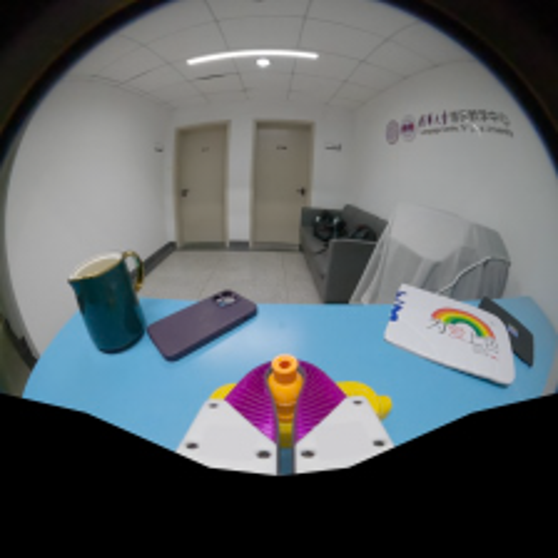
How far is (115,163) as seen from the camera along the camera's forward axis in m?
1.551

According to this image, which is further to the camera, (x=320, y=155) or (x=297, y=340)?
(x=320, y=155)

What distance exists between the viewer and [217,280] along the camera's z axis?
238.3cm

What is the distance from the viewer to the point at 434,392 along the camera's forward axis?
0.607ft

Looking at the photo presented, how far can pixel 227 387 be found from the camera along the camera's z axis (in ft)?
0.572

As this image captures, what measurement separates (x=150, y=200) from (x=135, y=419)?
125.24 inches

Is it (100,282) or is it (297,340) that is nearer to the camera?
(100,282)

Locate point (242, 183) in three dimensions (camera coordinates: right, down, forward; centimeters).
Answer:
(-53.9, -140.6, 297.8)

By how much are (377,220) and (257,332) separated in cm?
209.3

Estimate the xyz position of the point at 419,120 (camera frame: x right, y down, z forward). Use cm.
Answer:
(123.4, -138.5, 118.4)

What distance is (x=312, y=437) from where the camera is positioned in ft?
0.226

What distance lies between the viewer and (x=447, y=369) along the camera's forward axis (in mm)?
214

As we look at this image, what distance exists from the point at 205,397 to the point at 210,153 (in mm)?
3498

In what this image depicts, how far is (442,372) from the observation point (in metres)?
0.211

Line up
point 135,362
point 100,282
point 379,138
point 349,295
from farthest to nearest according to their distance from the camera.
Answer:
point 379,138 → point 349,295 → point 135,362 → point 100,282

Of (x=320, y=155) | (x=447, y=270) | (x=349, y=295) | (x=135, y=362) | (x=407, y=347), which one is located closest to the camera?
(x=135, y=362)

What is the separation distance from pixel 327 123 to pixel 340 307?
331.4 centimetres

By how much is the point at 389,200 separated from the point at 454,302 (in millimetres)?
2006

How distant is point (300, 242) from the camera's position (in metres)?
3.303

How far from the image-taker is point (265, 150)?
2.863 meters

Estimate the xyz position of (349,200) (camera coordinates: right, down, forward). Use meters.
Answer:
(1.068, -1.178, 3.038)

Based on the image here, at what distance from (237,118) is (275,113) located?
55.5 centimetres

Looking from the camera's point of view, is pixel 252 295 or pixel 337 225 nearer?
pixel 252 295
